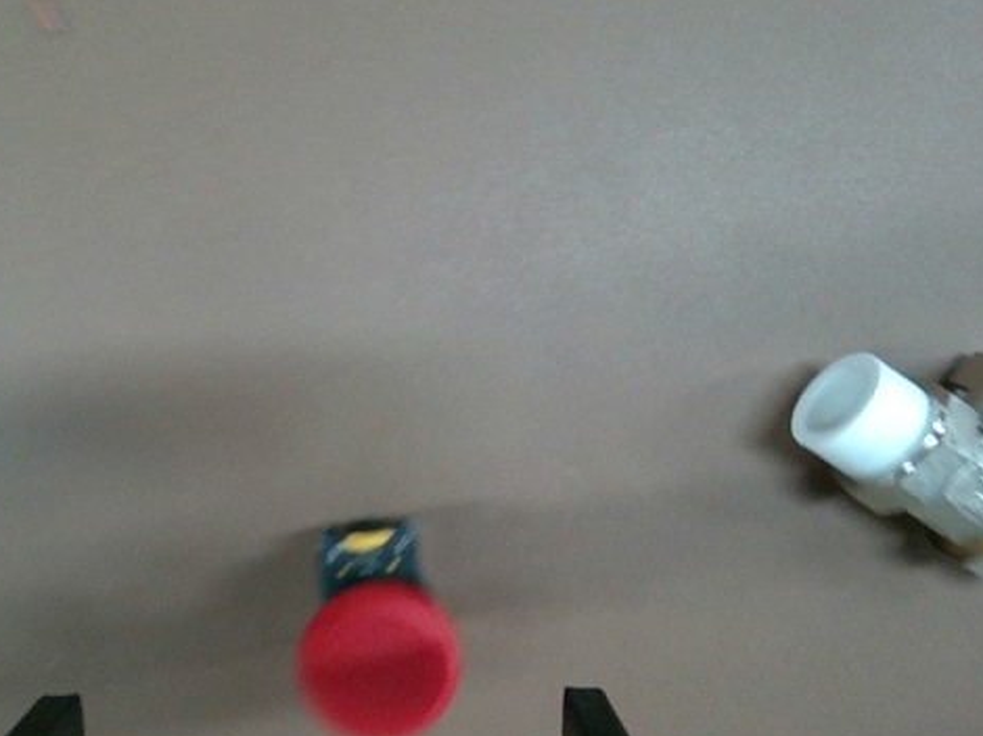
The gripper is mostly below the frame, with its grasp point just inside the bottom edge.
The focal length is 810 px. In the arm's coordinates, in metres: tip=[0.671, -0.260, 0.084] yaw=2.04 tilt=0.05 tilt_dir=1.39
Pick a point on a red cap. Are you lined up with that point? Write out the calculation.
Red cap: pixel (379, 663)
Going straight down, the gripper lands at: (330, 648)
Error right in the image ≈ 0.012 m
Error up in the image ≈ -0.004 m
Image right, in the arm's axes = (cos(yaw), sin(yaw)) = (cos(2.04), sin(2.04)) = (-0.452, 0.892)
Image up, in the arm's axes = (-sin(yaw), cos(yaw)) = (-0.892, -0.452)
Move = error right × image right + error up × image up = 0.012 × (-0.452, 0.892) + (-0.004) × (-0.892, -0.452) = (-0.002, 0.013) m
New position = tip + move = (0.671, -0.260) + (-0.002, 0.013) = (0.669, -0.247) m
Length of the move = √((-0.002)² + 0.013²) = 0.013 m
Lined up (within 0.02 m)? 0.013 < 0.02, so yes
